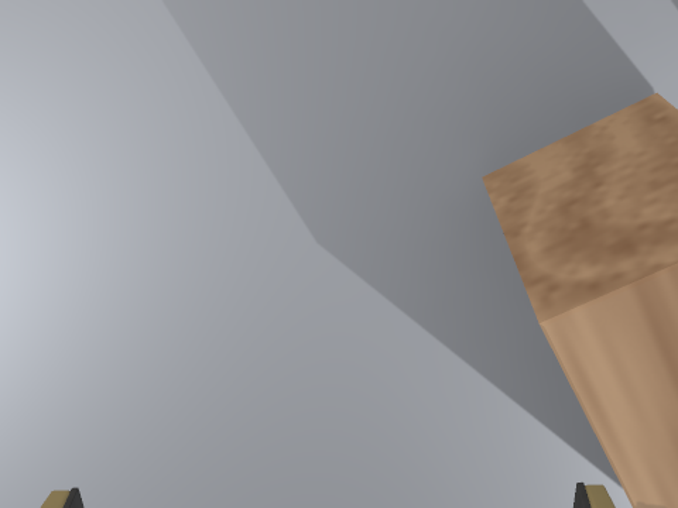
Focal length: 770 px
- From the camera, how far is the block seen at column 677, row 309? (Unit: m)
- 0.110 metres.
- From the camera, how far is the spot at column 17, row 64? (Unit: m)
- 0.152 metres.
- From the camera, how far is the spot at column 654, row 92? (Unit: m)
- 0.153 metres.
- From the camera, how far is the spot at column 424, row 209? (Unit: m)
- 0.166 metres.
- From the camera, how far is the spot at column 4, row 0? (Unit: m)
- 0.147 metres.
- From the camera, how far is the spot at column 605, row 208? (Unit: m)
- 0.128 metres.
